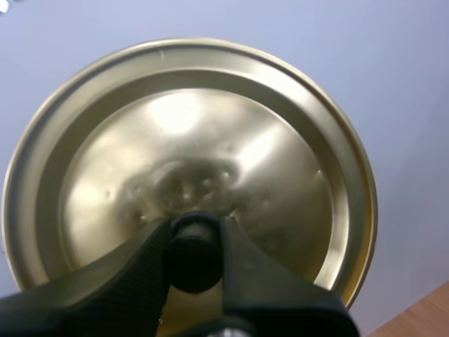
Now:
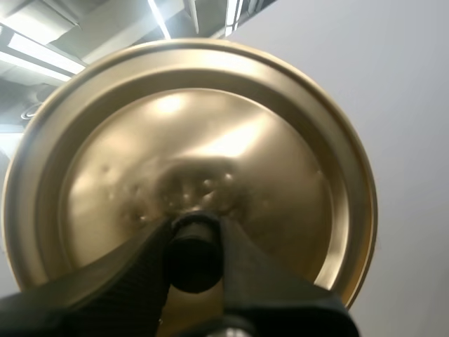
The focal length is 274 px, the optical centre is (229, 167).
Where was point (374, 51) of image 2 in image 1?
out of view
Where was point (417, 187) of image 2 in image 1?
[362, 125]
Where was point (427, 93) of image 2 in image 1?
[380, 19]
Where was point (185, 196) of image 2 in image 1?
moved
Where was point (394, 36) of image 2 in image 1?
out of view
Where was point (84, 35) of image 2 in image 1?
out of view
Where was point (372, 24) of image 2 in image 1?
out of view
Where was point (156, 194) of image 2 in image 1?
moved
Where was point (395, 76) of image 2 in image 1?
out of view
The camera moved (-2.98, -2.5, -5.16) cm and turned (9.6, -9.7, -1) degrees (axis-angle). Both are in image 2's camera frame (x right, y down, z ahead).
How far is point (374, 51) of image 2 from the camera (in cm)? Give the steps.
Match in image 1: out of view, so can't triangulate
Estimated depth ≈ 39.2 cm
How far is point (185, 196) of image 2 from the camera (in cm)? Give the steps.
Match in image 1: it moved, so can't triangulate
Estimated depth ≈ 14.5 cm
